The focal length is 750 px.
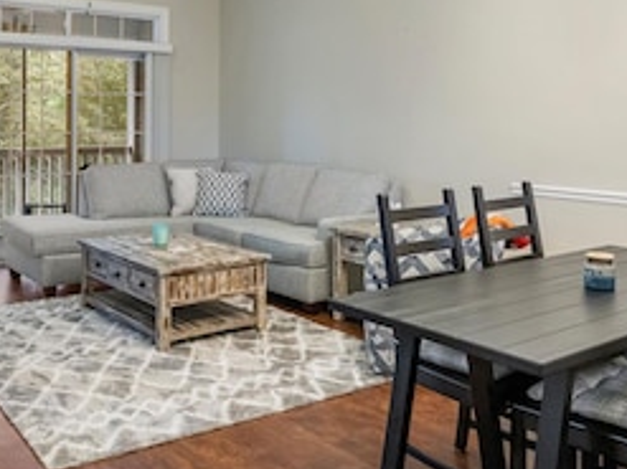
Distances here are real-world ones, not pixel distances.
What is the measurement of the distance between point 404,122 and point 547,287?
301cm

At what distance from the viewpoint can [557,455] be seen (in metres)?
2.08

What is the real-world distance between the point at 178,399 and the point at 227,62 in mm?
4628

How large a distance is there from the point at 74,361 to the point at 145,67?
3.88 meters

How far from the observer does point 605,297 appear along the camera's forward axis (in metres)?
2.55

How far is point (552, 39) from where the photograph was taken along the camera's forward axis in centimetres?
445

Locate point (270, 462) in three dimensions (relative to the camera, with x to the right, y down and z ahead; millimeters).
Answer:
(-173, 853, 3024)

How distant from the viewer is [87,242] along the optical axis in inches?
195

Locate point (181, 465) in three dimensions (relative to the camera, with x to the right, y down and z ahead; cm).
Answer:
(-51, 86, 298)

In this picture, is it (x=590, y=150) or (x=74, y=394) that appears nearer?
(x=74, y=394)

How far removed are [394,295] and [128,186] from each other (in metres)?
4.25

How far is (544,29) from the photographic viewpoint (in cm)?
447

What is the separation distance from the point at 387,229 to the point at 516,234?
0.83 metres

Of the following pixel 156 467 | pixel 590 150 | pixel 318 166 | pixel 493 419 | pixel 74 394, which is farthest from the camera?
pixel 318 166

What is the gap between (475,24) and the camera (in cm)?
487

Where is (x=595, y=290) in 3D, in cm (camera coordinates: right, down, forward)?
(94, 17, 262)

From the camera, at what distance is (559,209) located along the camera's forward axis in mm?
4559

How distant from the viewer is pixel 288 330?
15.4 ft

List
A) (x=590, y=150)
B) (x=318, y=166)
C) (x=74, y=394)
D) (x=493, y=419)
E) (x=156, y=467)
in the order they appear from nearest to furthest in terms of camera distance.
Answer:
(x=493, y=419), (x=156, y=467), (x=74, y=394), (x=590, y=150), (x=318, y=166)

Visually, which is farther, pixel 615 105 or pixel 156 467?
pixel 615 105

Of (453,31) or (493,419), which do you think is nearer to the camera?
(493,419)

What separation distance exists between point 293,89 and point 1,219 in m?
2.76

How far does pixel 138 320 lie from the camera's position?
452 centimetres
